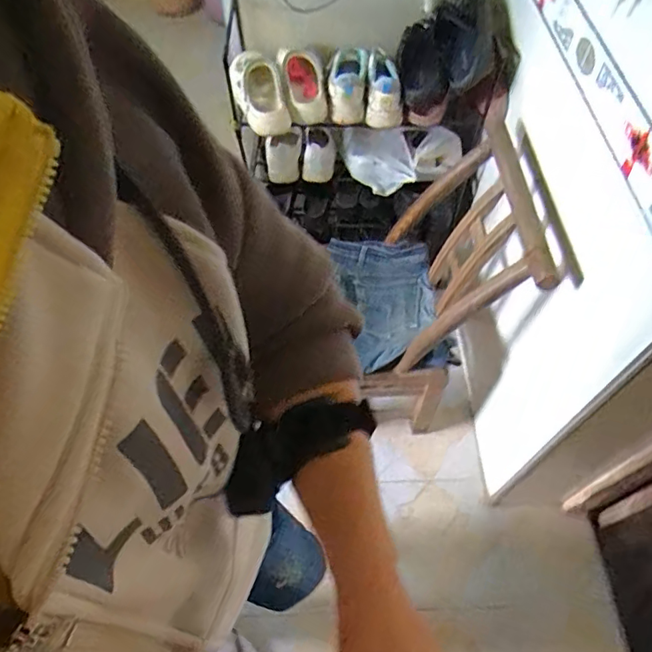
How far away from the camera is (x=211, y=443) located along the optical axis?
10.94 inches

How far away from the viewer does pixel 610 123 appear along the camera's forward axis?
29.10 inches

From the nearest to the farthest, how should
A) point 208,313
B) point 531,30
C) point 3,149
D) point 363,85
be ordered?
point 3,149 → point 208,313 → point 531,30 → point 363,85

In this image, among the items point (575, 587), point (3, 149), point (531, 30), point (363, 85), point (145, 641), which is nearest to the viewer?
point (3, 149)

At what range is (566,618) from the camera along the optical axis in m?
1.200

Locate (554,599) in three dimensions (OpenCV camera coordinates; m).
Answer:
(0.548, 0.657, 1.224)

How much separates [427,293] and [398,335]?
0.127 meters

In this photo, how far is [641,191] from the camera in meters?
0.684

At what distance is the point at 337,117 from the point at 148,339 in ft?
3.378

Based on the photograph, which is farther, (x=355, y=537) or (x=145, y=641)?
(x=355, y=537)

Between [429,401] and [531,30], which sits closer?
[531,30]

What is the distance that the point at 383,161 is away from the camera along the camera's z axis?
120.5cm

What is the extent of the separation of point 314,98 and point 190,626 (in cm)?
109.5

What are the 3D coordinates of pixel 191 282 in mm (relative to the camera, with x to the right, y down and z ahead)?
(-60, -19, 227)

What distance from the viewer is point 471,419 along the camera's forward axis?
1404 millimetres

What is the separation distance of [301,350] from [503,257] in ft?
2.821

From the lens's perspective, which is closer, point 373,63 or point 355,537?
point 355,537

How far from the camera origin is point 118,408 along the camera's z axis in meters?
0.199

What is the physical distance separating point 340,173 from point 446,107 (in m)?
0.316

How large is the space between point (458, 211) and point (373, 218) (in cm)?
23.8

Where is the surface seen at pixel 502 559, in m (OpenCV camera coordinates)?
(0.446, 0.592, 1.292)

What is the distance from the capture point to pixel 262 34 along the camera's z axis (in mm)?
1317

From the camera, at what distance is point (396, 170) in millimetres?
1204
